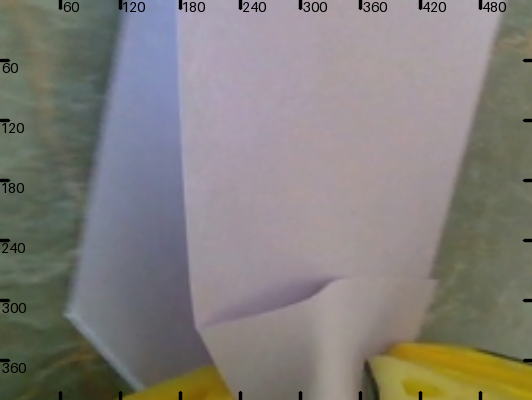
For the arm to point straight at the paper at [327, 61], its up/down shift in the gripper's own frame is 4.2 cm up.
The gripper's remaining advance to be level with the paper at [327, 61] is 3.6 cm.
